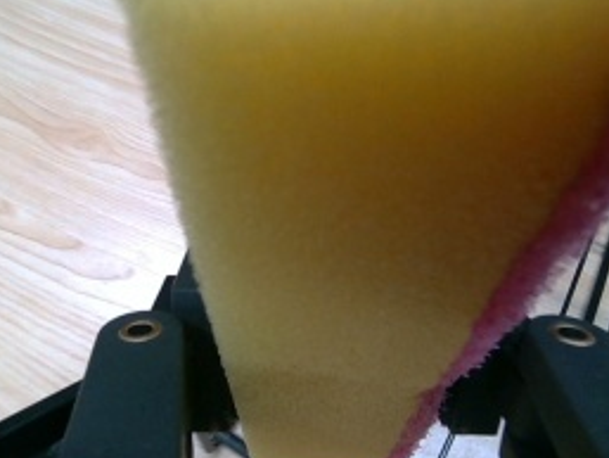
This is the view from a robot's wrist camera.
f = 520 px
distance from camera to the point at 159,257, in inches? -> 9.7
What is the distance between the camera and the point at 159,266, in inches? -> 9.5
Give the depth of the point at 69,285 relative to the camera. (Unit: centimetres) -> 23.5
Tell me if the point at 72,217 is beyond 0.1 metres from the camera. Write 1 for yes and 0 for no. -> 1
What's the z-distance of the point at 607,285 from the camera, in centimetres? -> 24.3
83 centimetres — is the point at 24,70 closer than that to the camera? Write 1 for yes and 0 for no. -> 1
